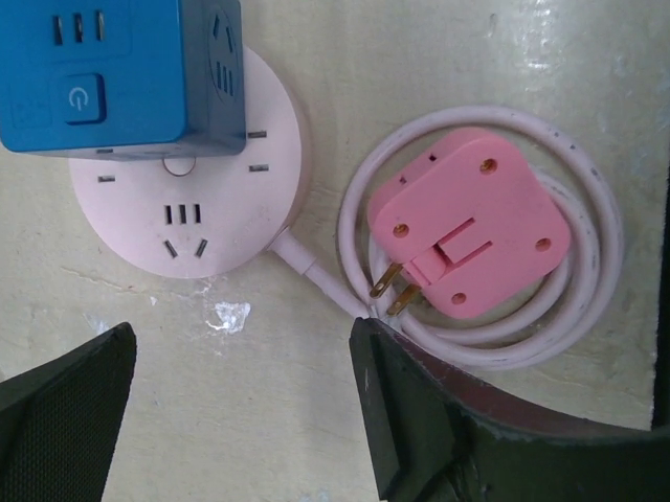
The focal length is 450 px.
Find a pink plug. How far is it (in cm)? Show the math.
Pixel: (469, 229)
Edge pixels: (374, 284), (536, 179)
Size in pixels = sqrt((536 - 374)**2 + (284 - 179)**2) = 193 px
Real size ~ 6.7 cm
Distance = focal length * real size / size in pixels = 450 * 6.7 / 193 = 15.6 cm
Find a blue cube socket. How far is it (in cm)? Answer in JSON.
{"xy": [118, 70], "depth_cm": 11.8}
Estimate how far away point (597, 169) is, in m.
0.17
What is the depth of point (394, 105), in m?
0.19
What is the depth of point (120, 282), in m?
0.23
